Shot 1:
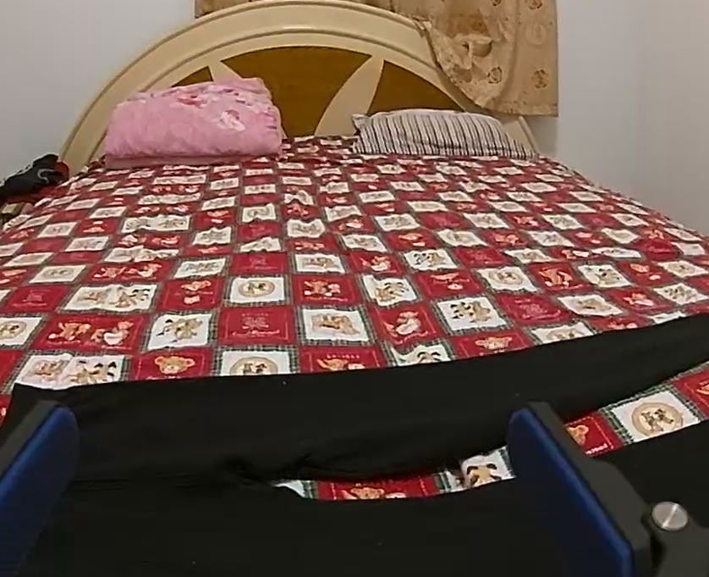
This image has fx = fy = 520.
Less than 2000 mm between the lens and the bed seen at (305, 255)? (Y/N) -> Y
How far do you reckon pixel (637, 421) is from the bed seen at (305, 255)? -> 561 mm
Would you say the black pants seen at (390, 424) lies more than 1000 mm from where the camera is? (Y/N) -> N
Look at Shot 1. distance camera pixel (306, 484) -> 382 mm
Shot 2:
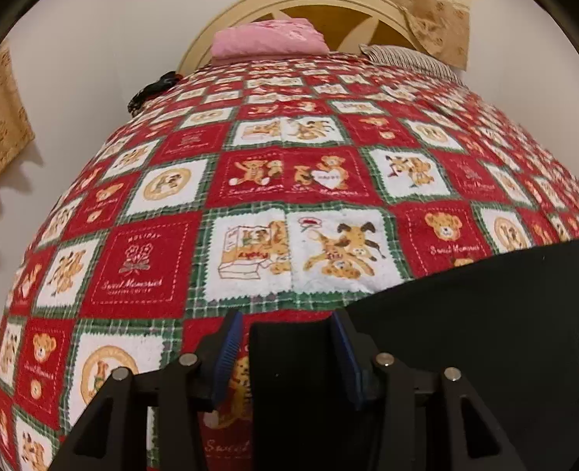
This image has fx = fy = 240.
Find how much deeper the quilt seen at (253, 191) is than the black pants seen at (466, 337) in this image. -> 101 mm
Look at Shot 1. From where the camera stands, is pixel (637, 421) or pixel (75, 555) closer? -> pixel (75, 555)
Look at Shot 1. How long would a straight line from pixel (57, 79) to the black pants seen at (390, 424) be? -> 1971 mm
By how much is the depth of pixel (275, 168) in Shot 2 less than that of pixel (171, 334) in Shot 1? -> 363 mm
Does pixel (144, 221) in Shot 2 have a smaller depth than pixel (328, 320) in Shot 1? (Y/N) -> Y
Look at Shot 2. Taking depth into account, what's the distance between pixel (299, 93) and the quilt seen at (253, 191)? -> 335 mm
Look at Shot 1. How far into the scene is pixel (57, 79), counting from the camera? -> 1683 mm
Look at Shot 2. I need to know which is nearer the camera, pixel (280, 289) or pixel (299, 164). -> pixel (280, 289)
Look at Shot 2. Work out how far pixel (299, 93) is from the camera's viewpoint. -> 417 mm
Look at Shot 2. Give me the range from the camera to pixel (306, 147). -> 246 mm
